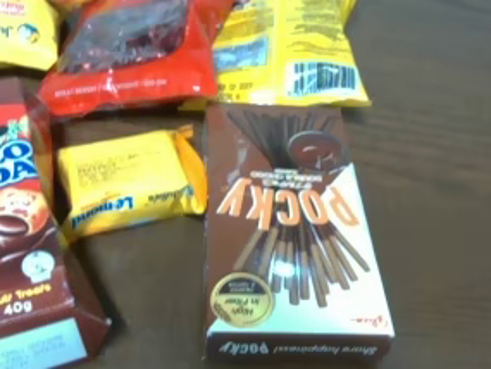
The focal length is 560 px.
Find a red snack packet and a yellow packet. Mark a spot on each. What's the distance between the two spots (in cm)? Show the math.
Red snack packet: pixel (135, 61), depth: about 30.9 cm
Yellow packet: pixel (131, 176), depth: about 26.6 cm
Offset in the image plane: about 7.0 cm
Depth offset = 30.9 - 26.6 = 4.3 cm
Straight-line distance = sqrt(offset in the image plane^2 + depth offset^2) = sqrt(7.0^2 + 4.3^2) = 8.2 cm
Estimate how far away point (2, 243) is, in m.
0.205
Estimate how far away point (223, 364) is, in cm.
23.5
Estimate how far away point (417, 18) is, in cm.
44.3
